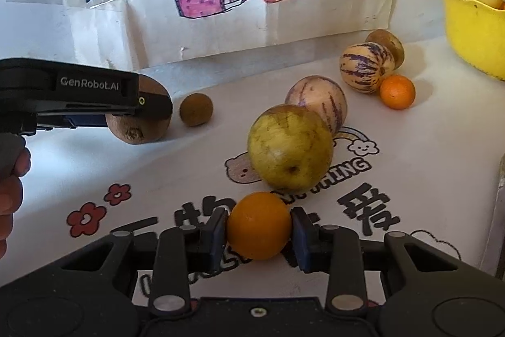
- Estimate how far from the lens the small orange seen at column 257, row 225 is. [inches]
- roughly 4.9 in
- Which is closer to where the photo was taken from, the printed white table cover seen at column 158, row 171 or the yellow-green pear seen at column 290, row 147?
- the yellow-green pear
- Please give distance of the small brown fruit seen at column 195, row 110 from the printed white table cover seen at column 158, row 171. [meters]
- roughly 0.062 m
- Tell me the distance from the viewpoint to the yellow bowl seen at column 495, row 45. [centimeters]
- roughly 25.7 cm
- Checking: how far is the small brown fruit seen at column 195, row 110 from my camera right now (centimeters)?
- roughly 24.9 cm
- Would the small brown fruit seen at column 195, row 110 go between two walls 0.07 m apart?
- yep
